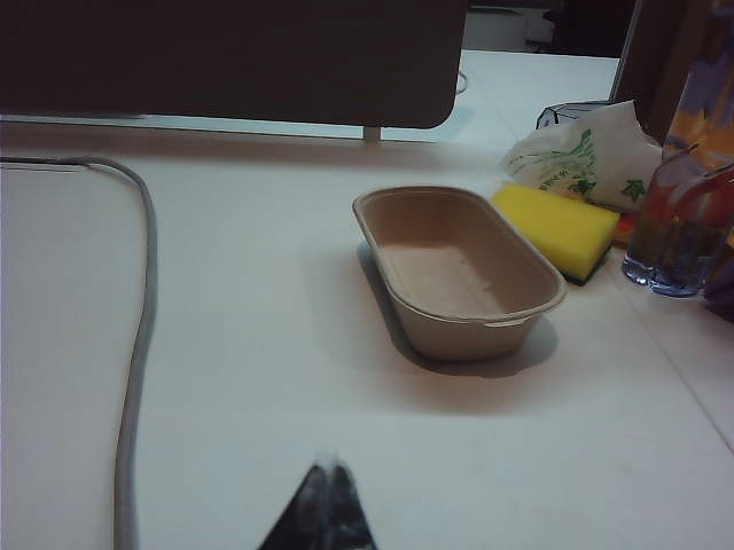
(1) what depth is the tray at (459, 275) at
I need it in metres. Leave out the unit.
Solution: 0.406
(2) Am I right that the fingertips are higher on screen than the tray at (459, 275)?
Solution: no
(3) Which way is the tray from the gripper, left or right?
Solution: right
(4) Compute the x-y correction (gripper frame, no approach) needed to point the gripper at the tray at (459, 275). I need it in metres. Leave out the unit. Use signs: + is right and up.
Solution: [0.070, -0.132]
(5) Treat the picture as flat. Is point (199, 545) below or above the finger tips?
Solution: below
